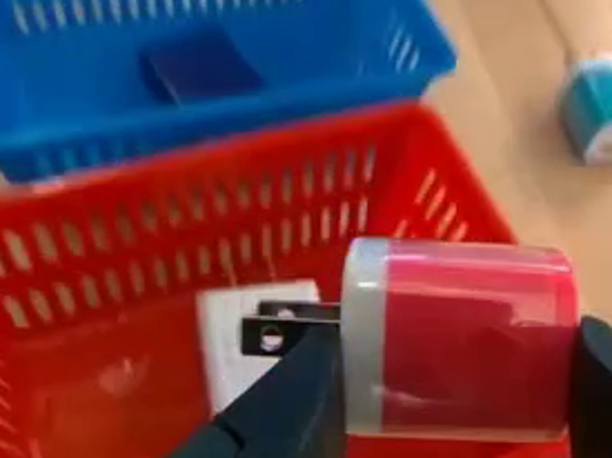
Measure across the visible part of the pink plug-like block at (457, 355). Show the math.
Actual size ≈ 3.0 cm
Edge pixels: (455, 438), (462, 243)
Size in pixels = √((462 − 455)² + (438 − 243)²) = 195 px
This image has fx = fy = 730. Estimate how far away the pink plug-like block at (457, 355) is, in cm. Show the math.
Depth = focal length × actual size / size in pixels = 730 × 3.0 / 195 = 11.2 cm
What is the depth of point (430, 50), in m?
0.252
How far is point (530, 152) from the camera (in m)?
0.309
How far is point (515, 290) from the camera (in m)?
0.107
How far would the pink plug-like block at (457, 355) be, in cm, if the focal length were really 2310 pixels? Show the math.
Depth = focal length × actual size / size in pixels = 2310 × 3.0 / 195 = 35.5 cm
